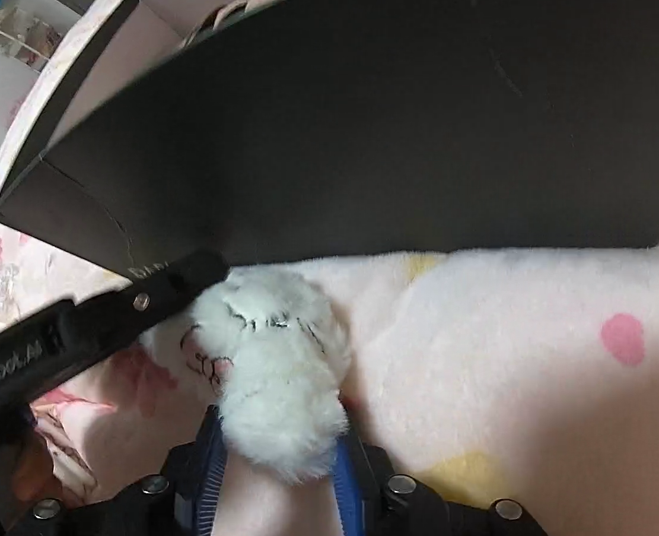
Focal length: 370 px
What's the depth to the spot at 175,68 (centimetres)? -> Approx. 6.6 cm.
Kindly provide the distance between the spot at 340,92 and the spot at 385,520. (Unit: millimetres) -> Approx. 92 mm.
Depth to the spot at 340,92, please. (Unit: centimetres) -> Approx. 7.1 cm.
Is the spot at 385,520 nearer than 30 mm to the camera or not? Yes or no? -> No.
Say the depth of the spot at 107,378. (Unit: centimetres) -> Approx. 15.7 cm.
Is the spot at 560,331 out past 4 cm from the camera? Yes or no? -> Yes.
